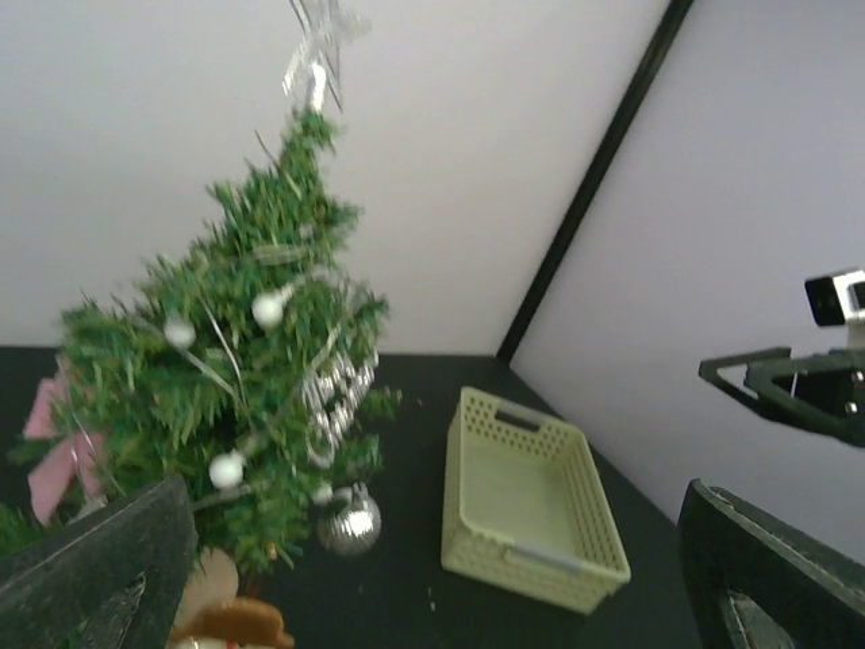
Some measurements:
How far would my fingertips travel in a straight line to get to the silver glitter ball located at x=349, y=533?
about 31.1 cm
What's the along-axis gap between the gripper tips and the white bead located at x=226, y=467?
about 13.0 cm
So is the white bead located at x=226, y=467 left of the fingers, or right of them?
left
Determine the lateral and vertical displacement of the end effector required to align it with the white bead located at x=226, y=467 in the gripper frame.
left: 10.5 cm and down: 10.2 cm
